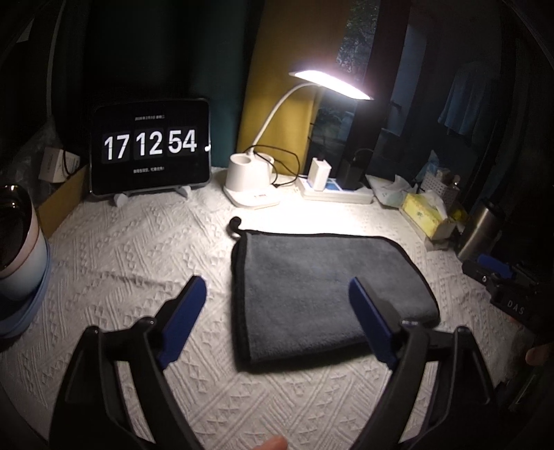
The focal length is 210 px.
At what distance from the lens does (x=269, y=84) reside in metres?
0.34

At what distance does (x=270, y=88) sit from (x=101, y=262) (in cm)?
40.4

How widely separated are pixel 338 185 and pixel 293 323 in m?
0.37

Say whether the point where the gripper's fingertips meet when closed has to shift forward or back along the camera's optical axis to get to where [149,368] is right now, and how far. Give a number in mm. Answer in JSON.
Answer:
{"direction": "back", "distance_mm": 83}

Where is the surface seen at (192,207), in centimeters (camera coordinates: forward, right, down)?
(34.5, -14.3, -2.7)

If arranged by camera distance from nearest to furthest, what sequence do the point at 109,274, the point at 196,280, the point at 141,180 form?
the point at 196,280 < the point at 109,274 < the point at 141,180

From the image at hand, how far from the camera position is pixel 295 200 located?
437 millimetres

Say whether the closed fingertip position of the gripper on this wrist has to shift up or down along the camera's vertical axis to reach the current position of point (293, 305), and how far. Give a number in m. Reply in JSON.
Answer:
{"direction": "down", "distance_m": 0.060}

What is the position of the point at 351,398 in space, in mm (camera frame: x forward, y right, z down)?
(153, 79, 182)

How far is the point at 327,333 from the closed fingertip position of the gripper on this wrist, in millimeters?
116

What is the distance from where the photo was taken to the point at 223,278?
9.93 inches

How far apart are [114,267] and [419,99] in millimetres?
2580

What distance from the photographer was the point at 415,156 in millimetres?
1838

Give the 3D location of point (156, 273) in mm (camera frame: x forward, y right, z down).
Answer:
(232, -150, 63)

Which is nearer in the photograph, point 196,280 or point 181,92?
point 196,280

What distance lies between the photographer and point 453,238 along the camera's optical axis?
1.414 ft

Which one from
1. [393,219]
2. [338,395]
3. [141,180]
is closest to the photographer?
[338,395]

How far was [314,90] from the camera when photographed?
34.1 centimetres

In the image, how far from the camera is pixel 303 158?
461mm

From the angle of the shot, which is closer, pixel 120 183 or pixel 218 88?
pixel 120 183

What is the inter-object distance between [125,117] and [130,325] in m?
0.36

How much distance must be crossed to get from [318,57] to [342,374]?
494mm

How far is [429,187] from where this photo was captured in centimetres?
50.0

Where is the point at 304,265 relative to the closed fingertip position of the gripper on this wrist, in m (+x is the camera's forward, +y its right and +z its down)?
(0.156, 0.040, 0.023)

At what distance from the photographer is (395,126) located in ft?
6.33

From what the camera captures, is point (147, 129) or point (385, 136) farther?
point (385, 136)

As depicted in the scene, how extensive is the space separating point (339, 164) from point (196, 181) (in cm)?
32.2
